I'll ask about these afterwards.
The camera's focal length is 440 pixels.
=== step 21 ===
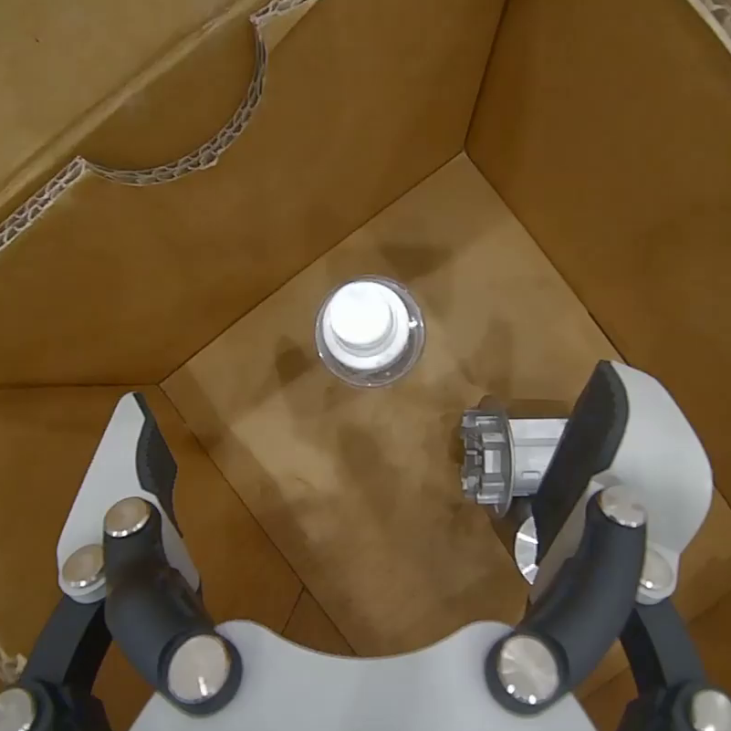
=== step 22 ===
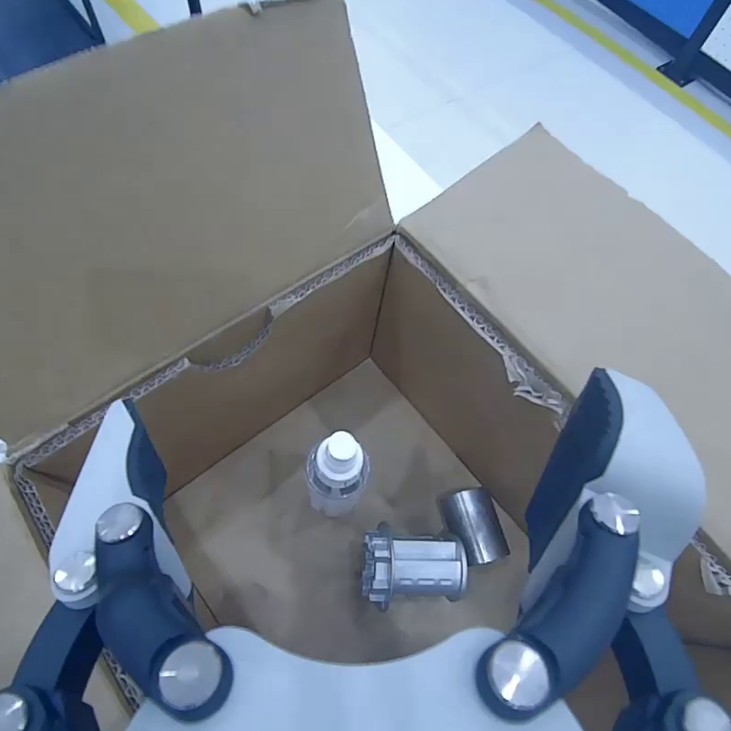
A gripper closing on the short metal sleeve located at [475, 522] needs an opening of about 36mm.
